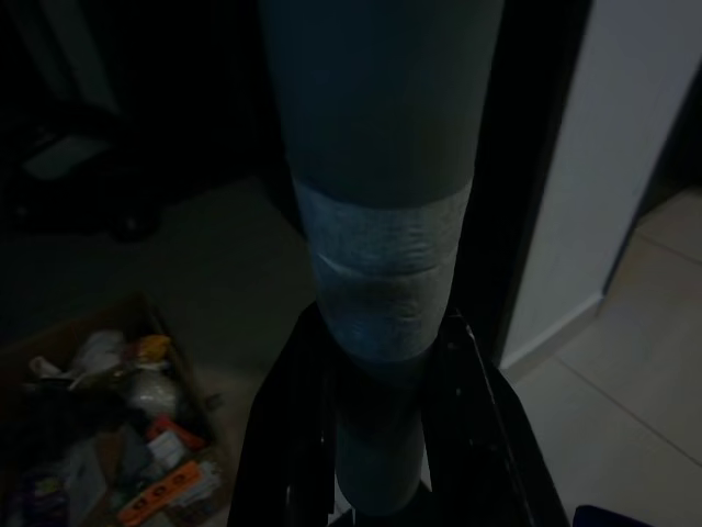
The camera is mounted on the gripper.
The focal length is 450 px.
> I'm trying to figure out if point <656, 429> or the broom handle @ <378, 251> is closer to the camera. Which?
broom handle @ <378, 251>
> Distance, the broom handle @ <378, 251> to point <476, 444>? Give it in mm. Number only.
31
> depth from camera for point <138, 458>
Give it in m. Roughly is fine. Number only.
0.64
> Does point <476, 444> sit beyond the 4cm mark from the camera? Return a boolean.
True
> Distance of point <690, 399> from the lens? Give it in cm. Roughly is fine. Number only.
85
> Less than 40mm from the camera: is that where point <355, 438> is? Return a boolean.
False
